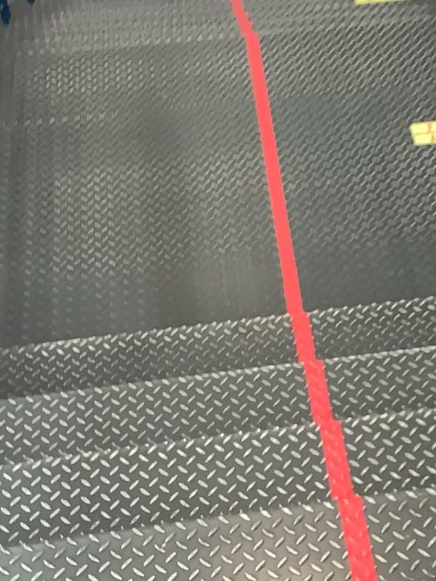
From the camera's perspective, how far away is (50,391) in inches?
117

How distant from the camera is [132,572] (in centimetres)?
223

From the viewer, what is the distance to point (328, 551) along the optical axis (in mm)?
2184

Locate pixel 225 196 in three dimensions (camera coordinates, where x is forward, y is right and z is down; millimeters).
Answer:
(3753, 26, -324)

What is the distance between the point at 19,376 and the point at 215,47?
184 cm

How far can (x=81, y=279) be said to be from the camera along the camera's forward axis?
3.57 m

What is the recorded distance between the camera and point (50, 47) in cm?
454

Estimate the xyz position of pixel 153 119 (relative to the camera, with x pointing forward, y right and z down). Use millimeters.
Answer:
(4034, -237, -633)

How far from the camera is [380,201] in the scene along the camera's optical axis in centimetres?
372

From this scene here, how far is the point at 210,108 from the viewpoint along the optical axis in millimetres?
4047

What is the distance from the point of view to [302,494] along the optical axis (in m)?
2.38

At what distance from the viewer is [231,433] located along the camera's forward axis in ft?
8.76

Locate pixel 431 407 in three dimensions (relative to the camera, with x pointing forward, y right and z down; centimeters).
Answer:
(266, 53, 29)
